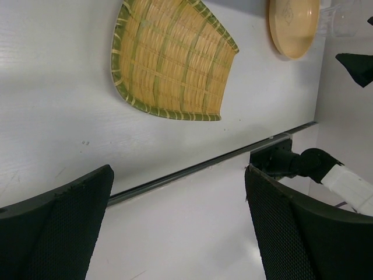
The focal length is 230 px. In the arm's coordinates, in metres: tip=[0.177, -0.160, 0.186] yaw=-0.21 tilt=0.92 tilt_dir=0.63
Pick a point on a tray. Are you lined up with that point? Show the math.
Tray: at (171, 61)
Going straight down, the gripper lands at: (86, 128)
Gap right in the picture ≈ 0.124 m
Gap up in the picture ≈ 0.084 m
Picture right, in the arm's axes = (cos(yaw), sin(yaw)) = (cos(-0.21), sin(-0.21)) = (0.978, -0.208)
Picture up, in the arm's axes = (-sin(yaw), cos(yaw)) = (0.208, 0.978)
Move = gap right × picture right + gap up × picture up = 0.124 × (0.978, -0.208) + 0.084 × (0.208, 0.978) = (0.139, 0.056) m
Goal = tip + move = (0.177, -0.160) + (0.139, 0.056) = (0.316, -0.104) m
Length of the move = √(0.139² + 0.056²) = 0.150 m
Lined up (within 0.02 m)? 0.150 ≥ 0.02, so no
